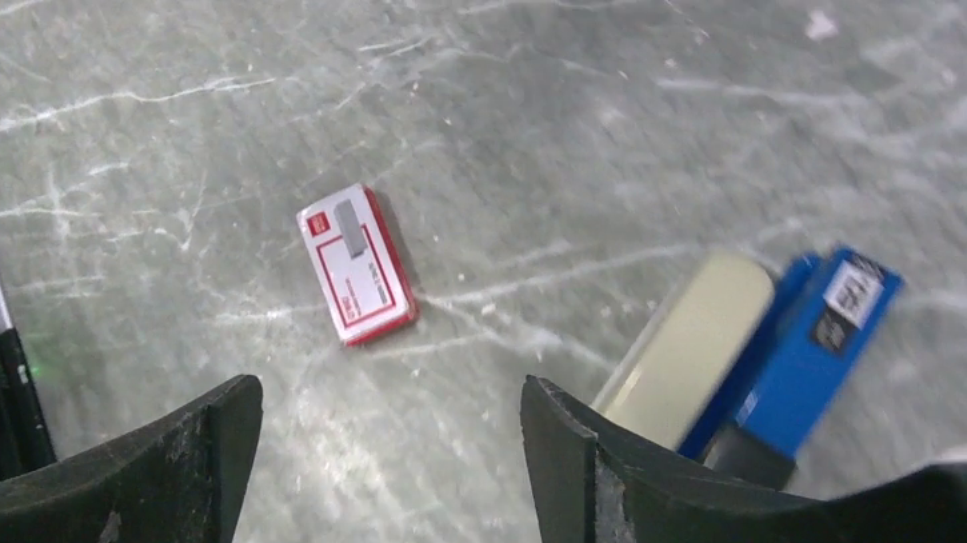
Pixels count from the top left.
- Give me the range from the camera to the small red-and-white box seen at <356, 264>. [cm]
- 27.3 cm.
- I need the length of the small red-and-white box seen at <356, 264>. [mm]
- 73 mm.
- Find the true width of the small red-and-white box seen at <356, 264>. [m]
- 0.045 m.
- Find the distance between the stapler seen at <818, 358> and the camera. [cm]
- 19.7 cm.
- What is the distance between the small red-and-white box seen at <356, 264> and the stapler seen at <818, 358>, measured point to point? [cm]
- 18.6 cm.
